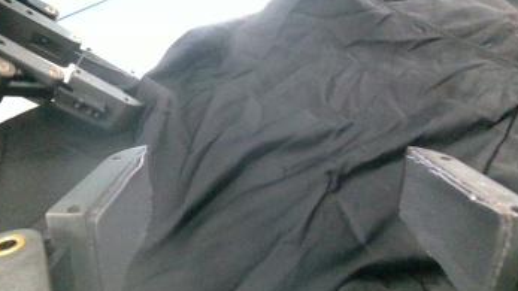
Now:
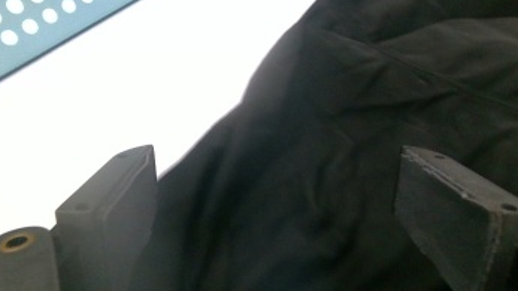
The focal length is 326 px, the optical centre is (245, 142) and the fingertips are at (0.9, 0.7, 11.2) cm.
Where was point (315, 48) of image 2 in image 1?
out of view
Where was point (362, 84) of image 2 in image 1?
[370, 26]
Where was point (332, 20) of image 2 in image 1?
out of view
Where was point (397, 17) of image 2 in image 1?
out of view
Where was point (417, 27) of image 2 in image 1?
out of view
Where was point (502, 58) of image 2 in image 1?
[483, 18]
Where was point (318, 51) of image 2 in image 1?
out of view
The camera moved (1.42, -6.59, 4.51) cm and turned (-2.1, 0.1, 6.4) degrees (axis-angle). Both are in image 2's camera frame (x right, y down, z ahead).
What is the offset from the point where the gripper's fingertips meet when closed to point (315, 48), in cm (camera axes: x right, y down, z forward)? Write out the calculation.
Same point in image 1: out of view, so can't triangulate
Estimated depth ≈ 18.9 cm
Right of the camera = (x − centre x) × depth / focal length = (315 − 245) × 18.9 / 326 = 4.1 cm
Down from the camera = (y − centre y) × depth / focal length = (48 − 142) × 18.9 / 326 = -5.4 cm
Offset = (right, down, depth) − fingertips = (4.1, -5.4, 18.9) − (0.9, 0.7, 11.2) = (3.2, -6.1, 7.7) cm
Between the fingers? no
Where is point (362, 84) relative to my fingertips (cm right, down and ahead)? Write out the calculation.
Same point in image 1: (370, 26)
Lens distortion: small
With the camera's turn undone = (370, 26) rotated by (2.1, -0.1, -6.4) degrees = (357, -1)
Shift in y = -1 − 84 = -85 px
Pixels from centre = -1 − 142 = -143 px
Depth = (focal length × move down − pixels from centre × move ahead) / shift = (326 × (-6.59) − (-143) × 4.51) / (-85) = (-2148.34 − (-644.93)) / (-85) = -1503.41 / (-85) = 17.7 cm
Right of the camera = (x − centre x) × depth / focal length = (362 − 245) × 17.7 / 326 = 6.4 cm
Down from the camera = (y − centre y) × depth / focal length = (84 − 142) × 17.7 / 326 = -3.1 cm
Offset = (right, down, depth) − fingertips = (6.4, -3.1, 17.7) − (0.9, 0.7, 11.2) = (5.5, -3.8, 6.5) cm
Between the fingers? no
